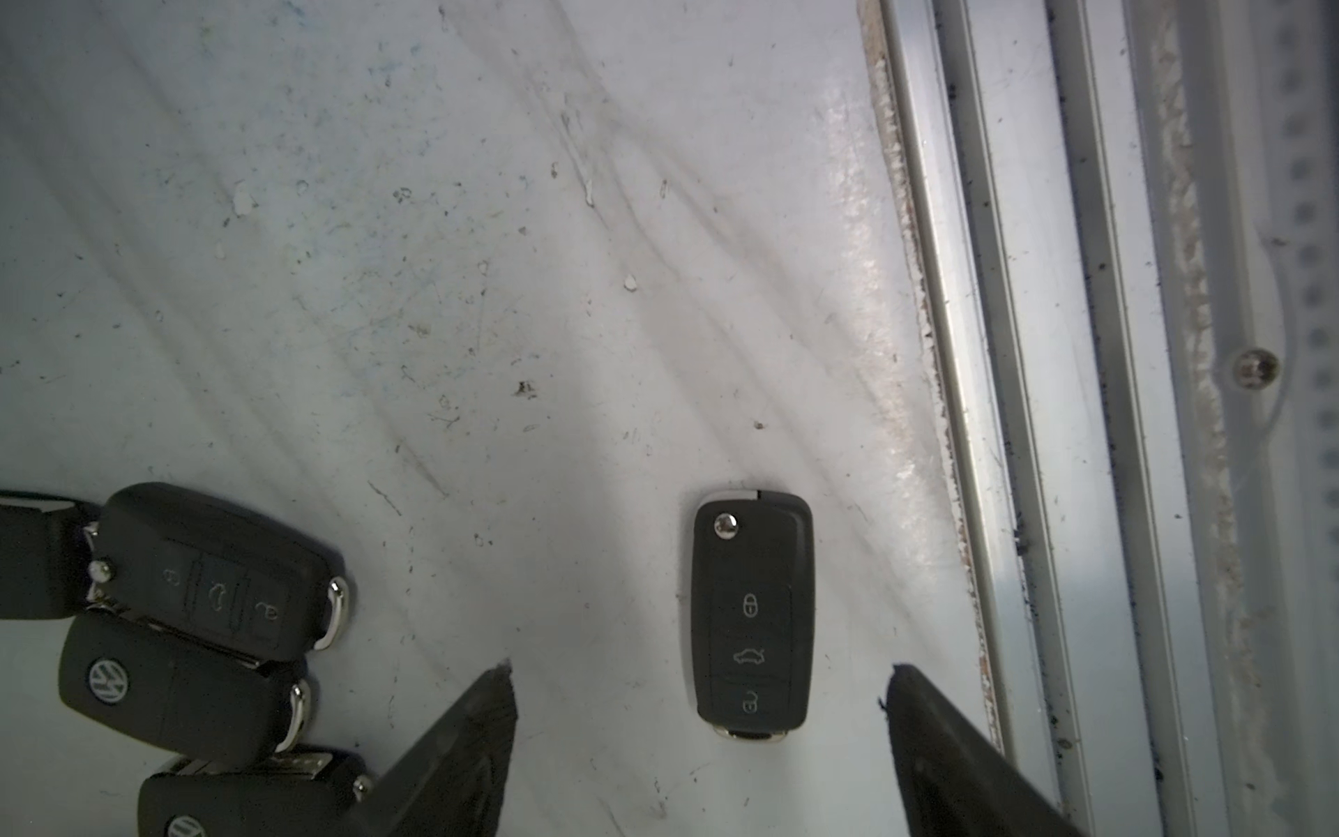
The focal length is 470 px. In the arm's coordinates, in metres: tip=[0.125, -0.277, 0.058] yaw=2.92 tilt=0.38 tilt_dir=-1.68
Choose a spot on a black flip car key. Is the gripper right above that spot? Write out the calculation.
Black flip car key: at (750, 527)
Where the gripper would land: (693, 607)
Error right in the image ~ 0.016 m
Error up in the image ~ 0.021 m
Image right, in the arm's axes = (cos(yaw), sin(yaw)) = (cos(2.92), sin(2.92)) = (-0.976, 0.220)
Image up, in the arm's axes = (-sin(yaw), cos(yaw)) = (-0.220, -0.976)
Move = error right * image right + error up * image up = 0.016 * (-0.976, 0.220) + 0.021 * (-0.220, -0.976) = (-0.020, -0.017) m
Goal = tip + move = (0.125, -0.277) + (-0.020, -0.017) = (0.105, -0.294) m
Distance to move = sqrt((-0.020)**2 + (-0.017)**2) = 0.026 m
Lined up (within 0.02 m)? 0.026 >= 0.02, so no
